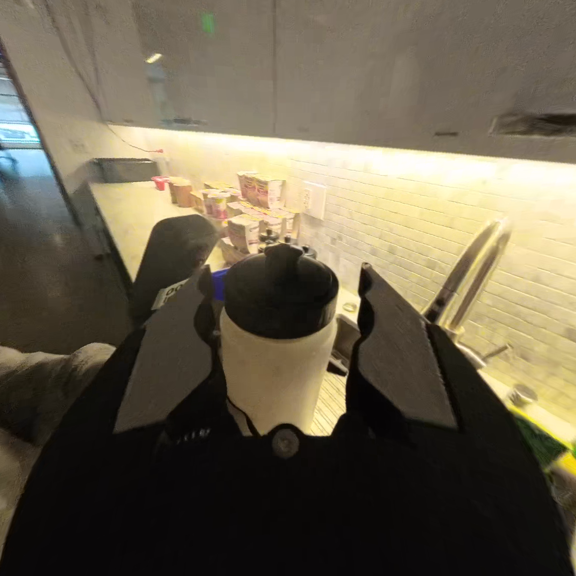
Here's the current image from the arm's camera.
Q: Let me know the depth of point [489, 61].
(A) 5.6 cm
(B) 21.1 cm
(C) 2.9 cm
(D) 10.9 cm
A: (B) 21.1 cm
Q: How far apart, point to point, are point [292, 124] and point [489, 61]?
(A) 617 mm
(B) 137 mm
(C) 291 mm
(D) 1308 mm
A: (C) 291 mm
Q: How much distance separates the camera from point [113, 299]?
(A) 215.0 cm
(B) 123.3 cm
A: (A) 215.0 cm
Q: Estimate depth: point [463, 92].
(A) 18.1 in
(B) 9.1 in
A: (B) 9.1 in
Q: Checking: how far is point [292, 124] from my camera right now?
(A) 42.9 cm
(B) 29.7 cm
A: (A) 42.9 cm
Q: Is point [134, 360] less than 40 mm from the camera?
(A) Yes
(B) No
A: (B) No
